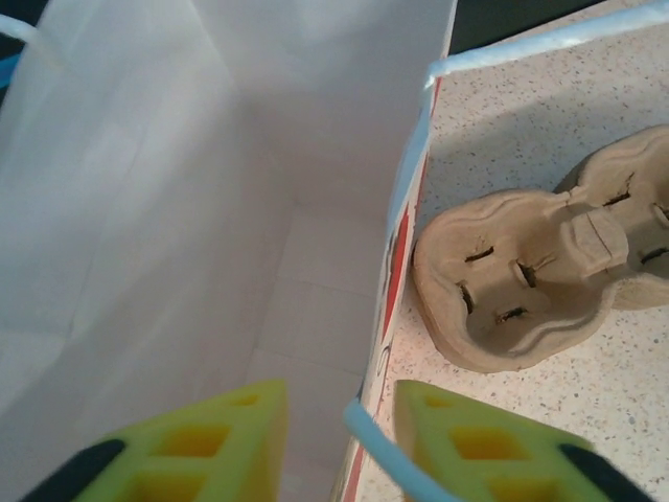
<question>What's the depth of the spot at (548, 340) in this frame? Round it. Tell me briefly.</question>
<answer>Roughly 22 cm from the viewpoint.</answer>
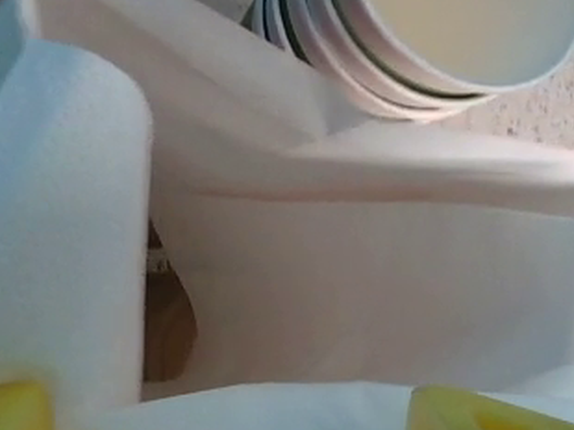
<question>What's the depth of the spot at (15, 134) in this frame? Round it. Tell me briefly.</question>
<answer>Roughly 9 cm from the viewpoint.</answer>
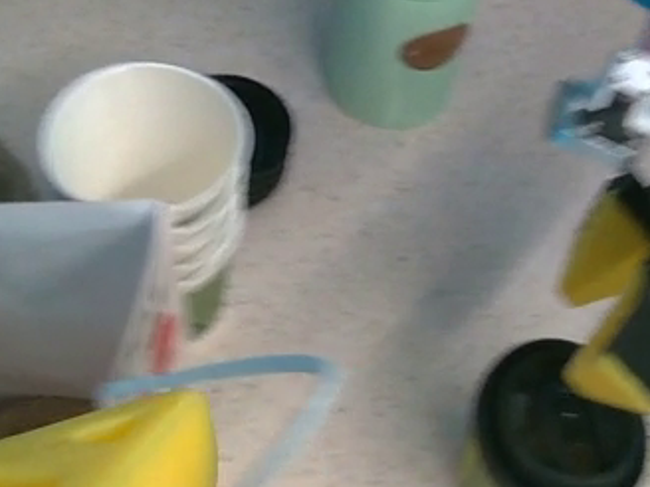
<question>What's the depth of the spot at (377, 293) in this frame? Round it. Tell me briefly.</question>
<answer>Roughly 53 cm from the viewpoint.</answer>
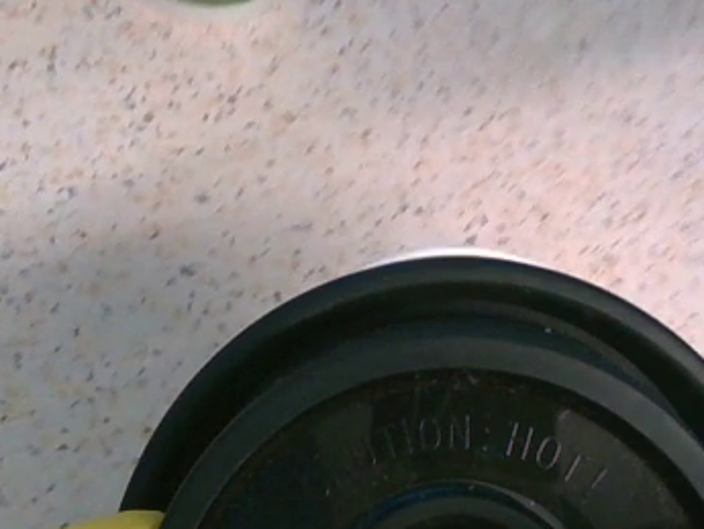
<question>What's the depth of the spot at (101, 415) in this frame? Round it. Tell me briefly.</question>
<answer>Roughly 24 cm from the viewpoint.</answer>
